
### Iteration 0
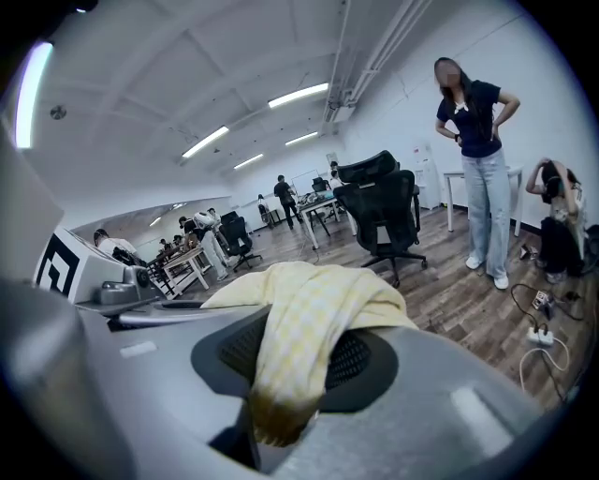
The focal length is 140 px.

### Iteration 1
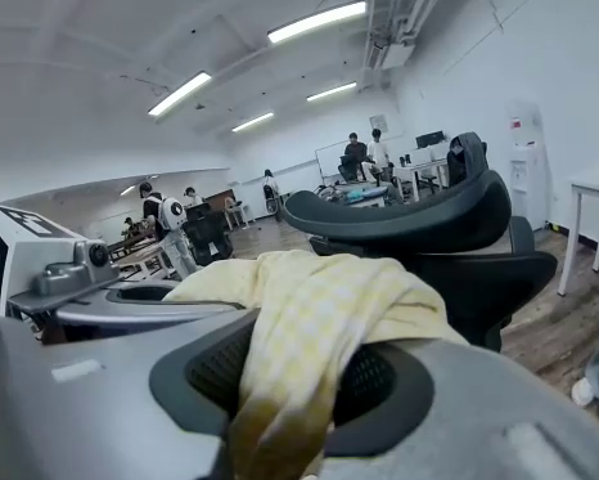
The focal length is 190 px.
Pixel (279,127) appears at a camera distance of 4.6 m.
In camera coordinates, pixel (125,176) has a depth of 2.7 m.
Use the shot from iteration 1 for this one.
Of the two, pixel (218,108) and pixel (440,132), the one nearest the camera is pixel (440,132).
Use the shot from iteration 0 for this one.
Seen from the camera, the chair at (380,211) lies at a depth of 0.9 m.
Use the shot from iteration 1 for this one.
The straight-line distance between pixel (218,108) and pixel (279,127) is 1.6 m.
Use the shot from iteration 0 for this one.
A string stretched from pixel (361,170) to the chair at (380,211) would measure 0.4 m.
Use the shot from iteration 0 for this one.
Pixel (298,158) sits 5.1 m from the camera.
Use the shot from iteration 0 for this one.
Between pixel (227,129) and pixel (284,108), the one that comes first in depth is pixel (227,129).
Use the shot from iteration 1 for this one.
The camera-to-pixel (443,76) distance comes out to 2.0 m.
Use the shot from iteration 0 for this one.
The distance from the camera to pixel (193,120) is 2.2 m.
